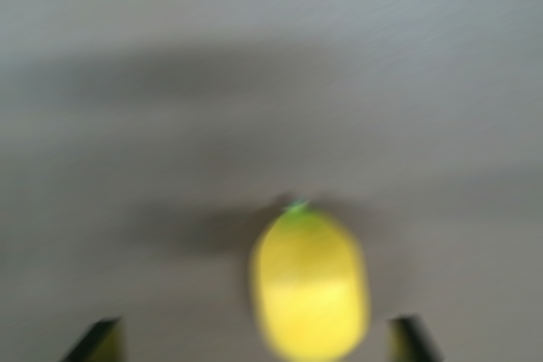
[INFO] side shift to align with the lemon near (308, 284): 0.9 inches to the right
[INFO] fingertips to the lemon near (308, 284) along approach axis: 2.6 inches
